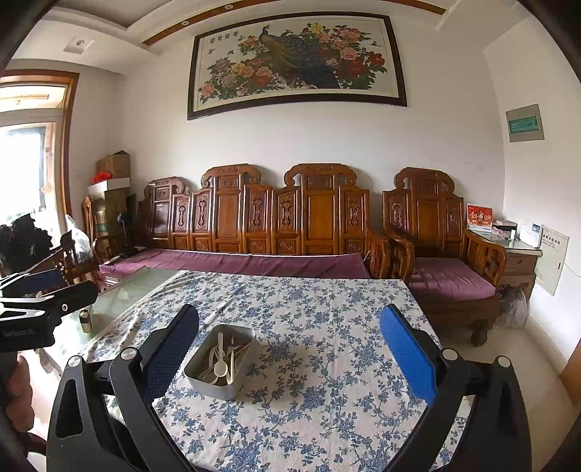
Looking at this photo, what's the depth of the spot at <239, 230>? 168.1cm
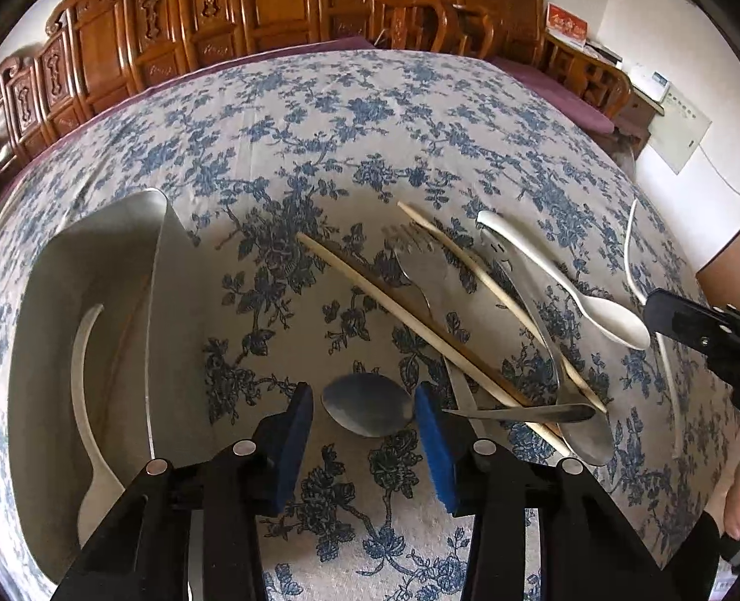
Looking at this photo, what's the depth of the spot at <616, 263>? 20.1cm
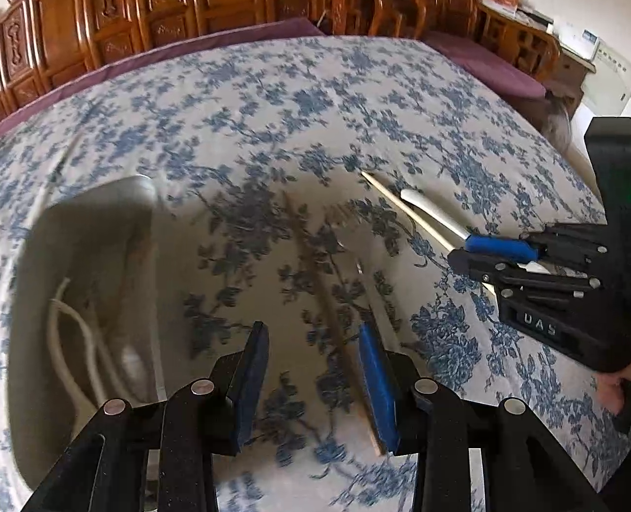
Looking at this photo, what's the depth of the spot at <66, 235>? 18.9cm
